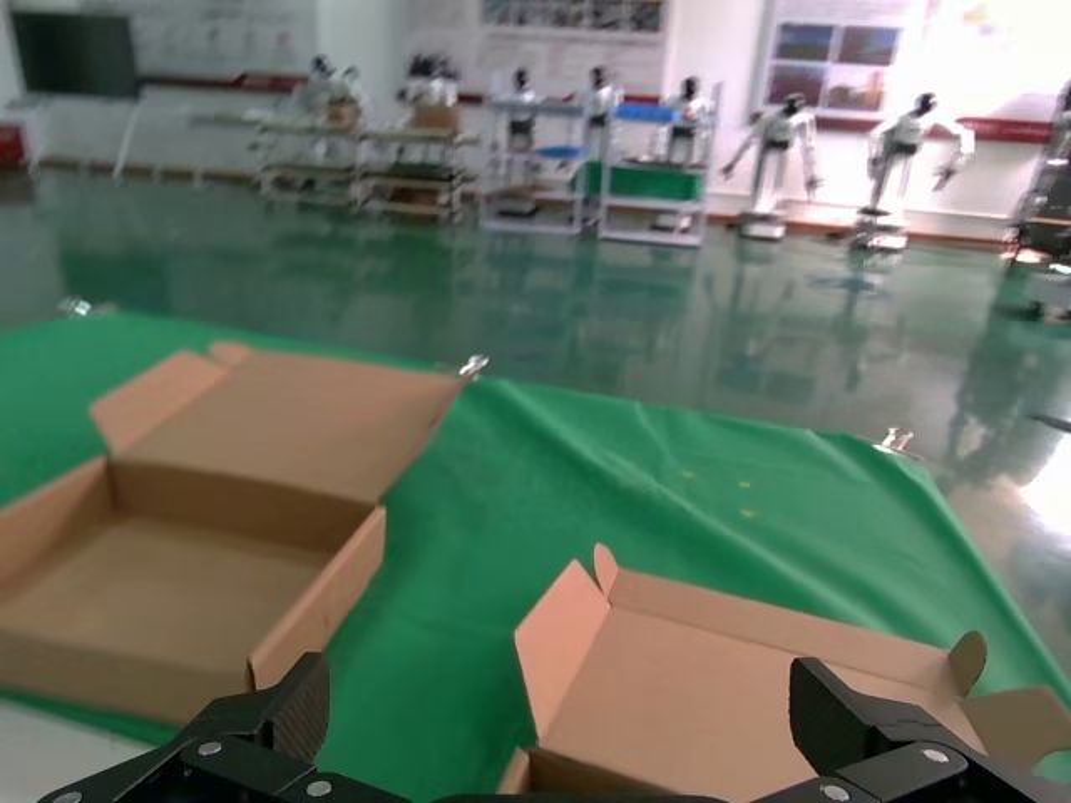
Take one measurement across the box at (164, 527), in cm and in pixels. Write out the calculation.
True size ≈ 25.7 cm
Edges: (11, 506), (381, 558)
Size in pixels = sqrt((381 - 11)^2 + (558 - 506)^2) = 374 px
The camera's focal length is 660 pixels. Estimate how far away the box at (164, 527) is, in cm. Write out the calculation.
Distance = focal length * true size / size in pixels = 660 * 25.7 / 374 = 45.4 cm
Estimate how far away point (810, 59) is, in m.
4.737
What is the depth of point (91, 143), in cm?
522.6
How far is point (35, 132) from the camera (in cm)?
493.7
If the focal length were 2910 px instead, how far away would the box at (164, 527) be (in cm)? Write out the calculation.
Distance = focal length * true size / size in pixels = 2910 * 25.7 / 374 = 200.0 cm
